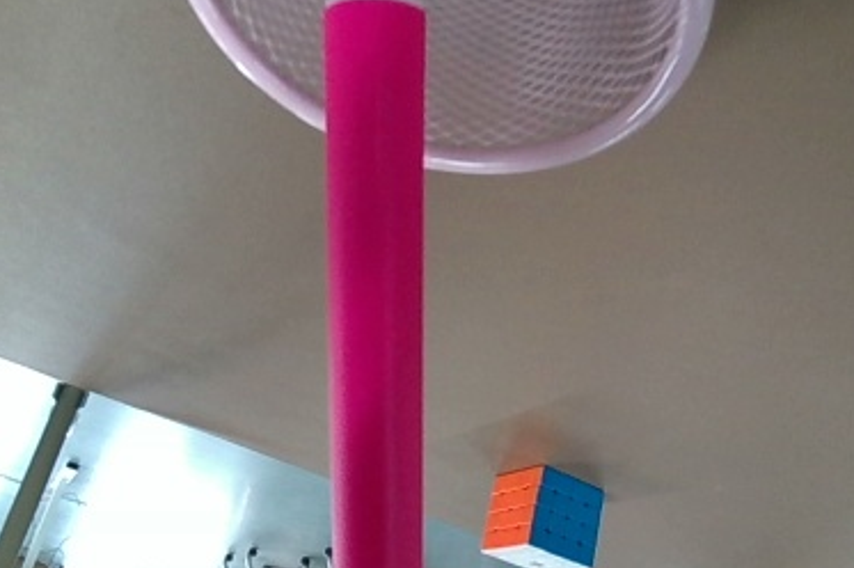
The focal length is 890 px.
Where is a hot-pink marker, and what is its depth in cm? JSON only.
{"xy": [376, 312], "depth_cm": 12.7}
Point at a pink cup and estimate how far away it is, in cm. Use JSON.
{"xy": [610, 60], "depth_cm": 18.0}
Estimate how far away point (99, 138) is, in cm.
36.5
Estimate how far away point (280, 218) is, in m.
0.397
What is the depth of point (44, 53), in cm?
32.1
